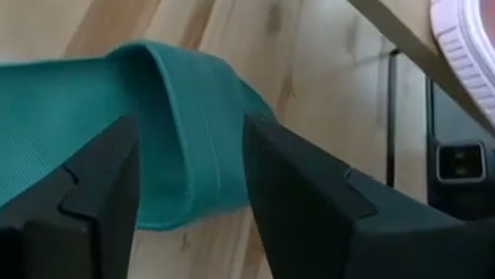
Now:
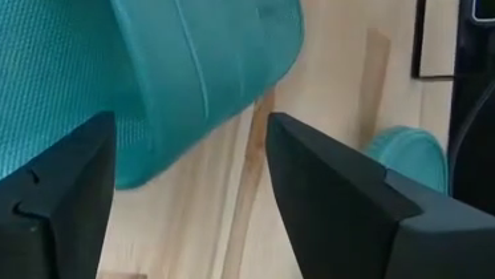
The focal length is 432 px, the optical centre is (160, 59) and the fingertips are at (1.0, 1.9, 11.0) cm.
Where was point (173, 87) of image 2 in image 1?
[202, 172]
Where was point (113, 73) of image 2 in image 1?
[168, 167]
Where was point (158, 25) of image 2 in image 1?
[197, 128]
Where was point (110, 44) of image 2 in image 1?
[162, 144]
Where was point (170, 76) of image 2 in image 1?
[200, 165]
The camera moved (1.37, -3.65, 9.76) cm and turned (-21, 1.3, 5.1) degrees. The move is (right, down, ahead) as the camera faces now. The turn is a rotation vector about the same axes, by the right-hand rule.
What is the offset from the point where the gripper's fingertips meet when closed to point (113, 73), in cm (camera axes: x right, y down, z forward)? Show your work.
In image 1: (168, 167)
Lens distortion: small
With the camera's turn undone = (168, 167) rotated by (21, -1.3, -5.1) degrees = (160, 6)
Parallax in y = 6 - 73 = -67 px
Pixels from centre = 6 - 59 = -53 px
Depth = (focal length · move down - pixels from centre · move ahead) / parallax = (432 · (-3.65) - (-53) · 9.76) / (-67) = (-1576.8 - (-517.28)) / (-67) = -1059.52 / (-67) = 15.8 cm
Right of the camera = (x - centre x) · depth / focal length = (113 - 160) · 15.8 / 432 = -1.7 cm
Down from the camera = (y - centre y) · depth / focal length = (73 - 59) · 15.8 / 432 = 0.5 cm
Offset = (right, down, depth) - fingertips = (-1.7, 0.5, 15.8) - (1.0, 1.9, 11.0) = (-2.7, -1.4, 4.8) cm
Is that point where the fingertips would close? no
